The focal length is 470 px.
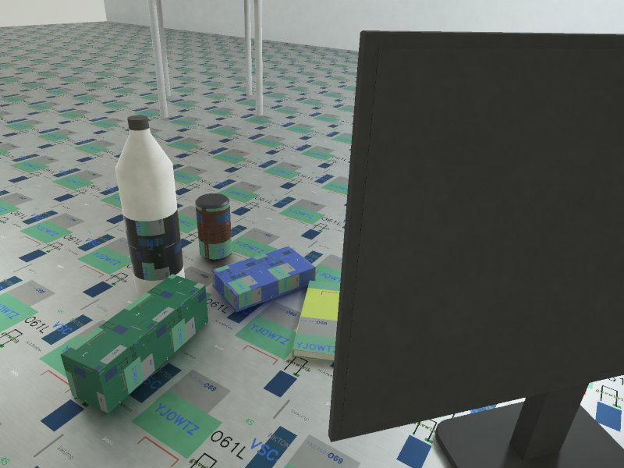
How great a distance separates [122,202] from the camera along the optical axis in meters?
0.762

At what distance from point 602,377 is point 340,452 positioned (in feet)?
1.014

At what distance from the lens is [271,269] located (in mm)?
870

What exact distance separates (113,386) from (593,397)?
661mm

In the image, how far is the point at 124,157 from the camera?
2.402 feet

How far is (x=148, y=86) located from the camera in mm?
2364

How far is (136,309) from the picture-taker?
693 mm

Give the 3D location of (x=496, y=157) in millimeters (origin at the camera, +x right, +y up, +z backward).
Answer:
(130, 54, -335)

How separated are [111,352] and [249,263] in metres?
0.322

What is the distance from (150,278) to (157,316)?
0.499ft

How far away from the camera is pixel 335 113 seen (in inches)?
80.33

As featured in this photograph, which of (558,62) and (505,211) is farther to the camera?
(505,211)

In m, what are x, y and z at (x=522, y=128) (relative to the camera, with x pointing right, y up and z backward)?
(0.146, 0.073, -0.329)

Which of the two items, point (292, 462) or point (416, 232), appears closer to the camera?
point (416, 232)

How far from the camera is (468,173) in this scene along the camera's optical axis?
33.5 cm

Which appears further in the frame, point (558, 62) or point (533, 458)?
point (533, 458)

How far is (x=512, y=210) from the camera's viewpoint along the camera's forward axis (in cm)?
36.3
